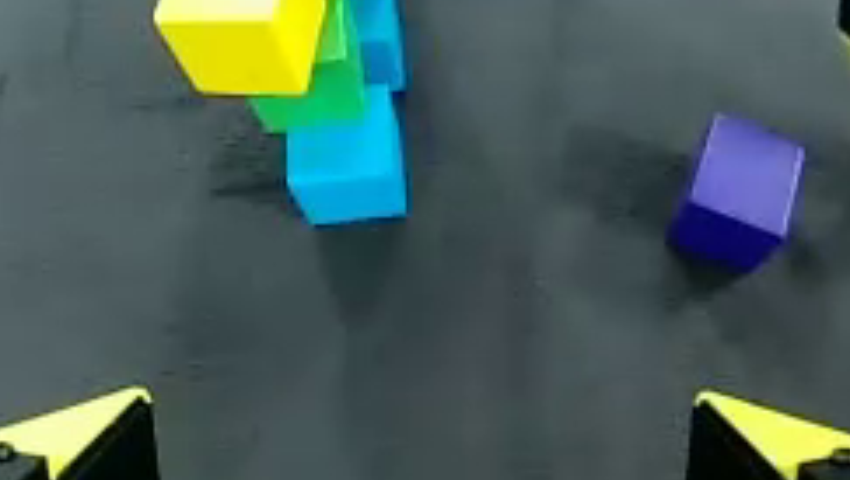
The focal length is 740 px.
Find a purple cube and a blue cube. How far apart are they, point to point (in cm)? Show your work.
Purple cube: at (739, 204), depth ≈ 18.7 cm
Blue cube: at (341, 169), depth ≈ 20.3 cm
Gap in the image plane ≈ 10.9 cm
Depth gap = 20.3 - 18.7 = 1.6 cm
Total distance = √(gap in the image plane² + depth gap²) = √(10.9² + 1.6²) = 11.0 cm
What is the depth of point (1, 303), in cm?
22.3
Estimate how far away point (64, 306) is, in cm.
22.1
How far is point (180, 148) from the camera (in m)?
0.246
